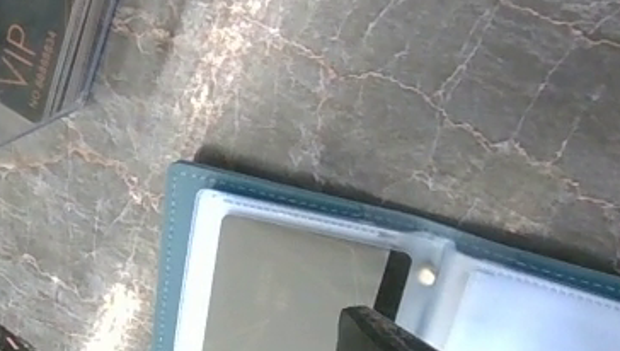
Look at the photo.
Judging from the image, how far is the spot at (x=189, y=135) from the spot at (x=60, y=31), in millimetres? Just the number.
50

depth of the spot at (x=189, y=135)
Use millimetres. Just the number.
227

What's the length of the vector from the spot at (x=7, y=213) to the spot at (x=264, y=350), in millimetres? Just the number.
112

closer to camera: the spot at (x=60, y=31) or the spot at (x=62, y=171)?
spot at (x=60, y=31)

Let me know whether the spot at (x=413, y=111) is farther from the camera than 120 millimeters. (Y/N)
Y

